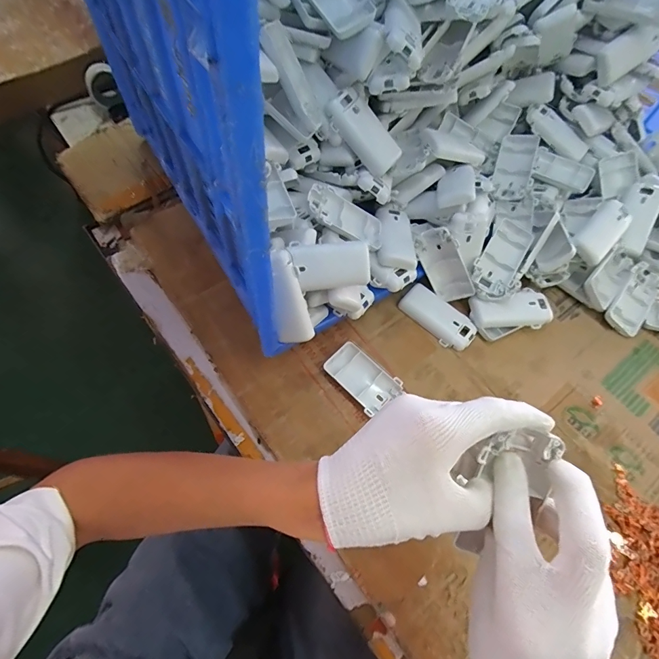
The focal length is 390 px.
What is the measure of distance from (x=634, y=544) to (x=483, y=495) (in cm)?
25.6

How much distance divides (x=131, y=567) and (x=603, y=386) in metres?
0.592

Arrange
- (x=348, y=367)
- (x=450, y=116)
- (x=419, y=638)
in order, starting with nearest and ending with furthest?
1. (x=419, y=638)
2. (x=348, y=367)
3. (x=450, y=116)

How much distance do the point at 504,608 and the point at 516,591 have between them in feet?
0.040

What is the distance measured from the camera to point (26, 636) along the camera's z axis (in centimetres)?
25.6

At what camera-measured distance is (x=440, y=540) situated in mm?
369

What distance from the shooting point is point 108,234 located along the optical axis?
0.522 meters

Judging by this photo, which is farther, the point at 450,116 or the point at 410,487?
the point at 450,116

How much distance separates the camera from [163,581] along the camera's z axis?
1.359 feet

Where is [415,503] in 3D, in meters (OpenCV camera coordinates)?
(0.048, 0.097, 0.216)

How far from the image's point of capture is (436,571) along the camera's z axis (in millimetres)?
359

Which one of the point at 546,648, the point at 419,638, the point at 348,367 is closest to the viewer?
the point at 546,648

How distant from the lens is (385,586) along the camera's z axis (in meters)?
0.350

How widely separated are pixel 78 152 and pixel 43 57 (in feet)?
1.063

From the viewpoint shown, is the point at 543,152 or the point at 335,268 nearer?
the point at 335,268

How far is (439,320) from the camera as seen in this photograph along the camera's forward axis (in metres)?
0.463

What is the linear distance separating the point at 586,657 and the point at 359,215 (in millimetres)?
393

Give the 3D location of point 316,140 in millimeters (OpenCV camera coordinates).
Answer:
(-14, -214, 437)

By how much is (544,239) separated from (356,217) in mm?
230

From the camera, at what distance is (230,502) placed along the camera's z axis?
258 mm

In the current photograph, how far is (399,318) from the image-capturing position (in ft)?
1.554

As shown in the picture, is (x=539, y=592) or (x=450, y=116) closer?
(x=539, y=592)

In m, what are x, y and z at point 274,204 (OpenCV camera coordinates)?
(-0.057, -0.129, 0.401)
